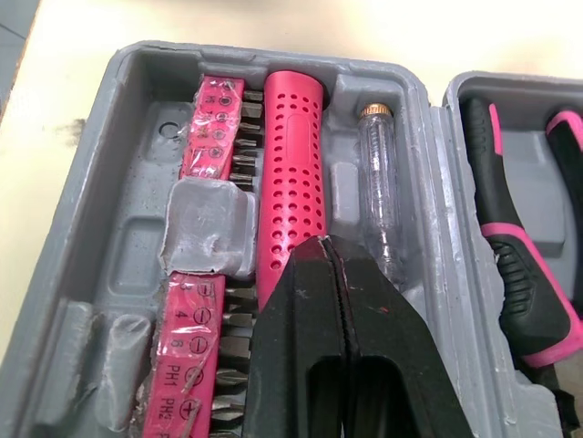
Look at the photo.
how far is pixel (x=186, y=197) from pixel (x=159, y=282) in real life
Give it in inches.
About 1.1 inches, straight-line.

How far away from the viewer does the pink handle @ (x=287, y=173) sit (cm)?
I'd say 11.8 centimetres.

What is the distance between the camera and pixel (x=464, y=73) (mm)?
It's roughly 139 millimetres from the lens.

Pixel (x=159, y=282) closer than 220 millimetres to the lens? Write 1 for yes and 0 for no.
1

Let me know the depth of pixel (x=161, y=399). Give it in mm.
The depth is 93 millimetres.

